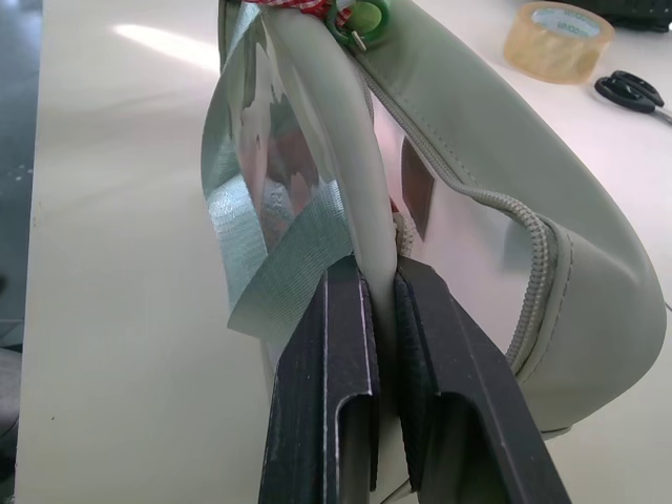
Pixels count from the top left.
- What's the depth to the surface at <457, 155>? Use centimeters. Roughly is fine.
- 12 centimeters
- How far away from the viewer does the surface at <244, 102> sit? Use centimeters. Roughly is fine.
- 18 centimeters
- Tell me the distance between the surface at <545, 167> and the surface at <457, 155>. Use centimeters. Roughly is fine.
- 2 centimeters
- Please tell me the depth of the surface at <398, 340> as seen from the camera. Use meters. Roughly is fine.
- 0.07 meters
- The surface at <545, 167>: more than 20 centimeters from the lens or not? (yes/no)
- no
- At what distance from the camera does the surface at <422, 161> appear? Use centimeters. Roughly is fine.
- 12 centimeters
